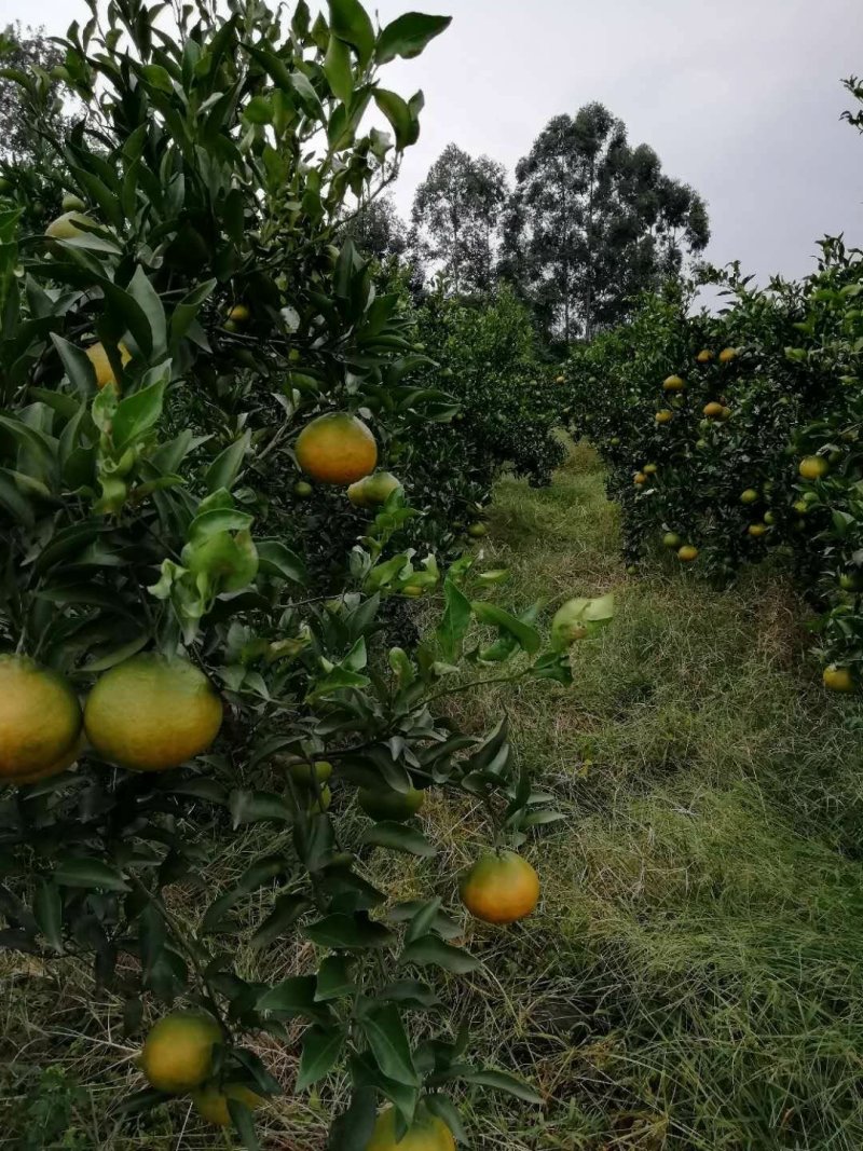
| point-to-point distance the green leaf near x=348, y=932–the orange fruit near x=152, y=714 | 23.8 centimetres |
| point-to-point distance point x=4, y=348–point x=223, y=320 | 29.3 centimetres |
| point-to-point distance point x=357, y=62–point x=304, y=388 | 27.4 centimetres |
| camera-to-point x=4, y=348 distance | 57.4 centimetres |
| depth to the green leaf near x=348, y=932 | 66.6 centimetres |
